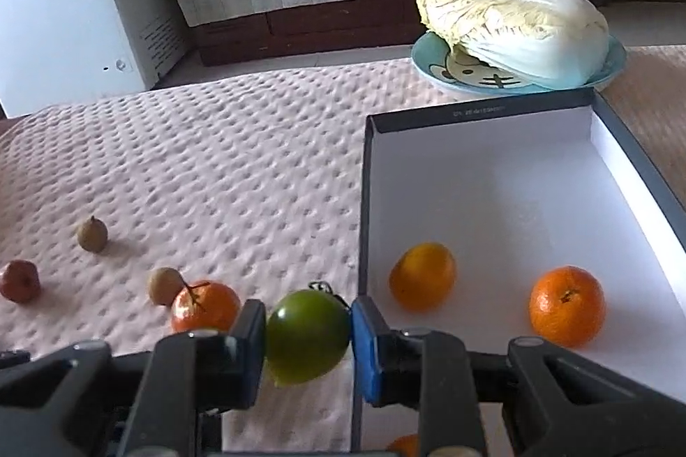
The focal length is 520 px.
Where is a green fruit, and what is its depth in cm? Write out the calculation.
Pixel: (310, 323)
Opposite edges: (308, 289), (308, 381)
Apparent size = 381 − 289 = 92 px
True size ≈ 2.5 cm
Depth = focal length × true size ÷ apparent size = 520 × 2.5 ÷ 92 = 14.1 cm
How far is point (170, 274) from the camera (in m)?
0.314
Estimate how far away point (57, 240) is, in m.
0.405
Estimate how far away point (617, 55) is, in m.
0.392
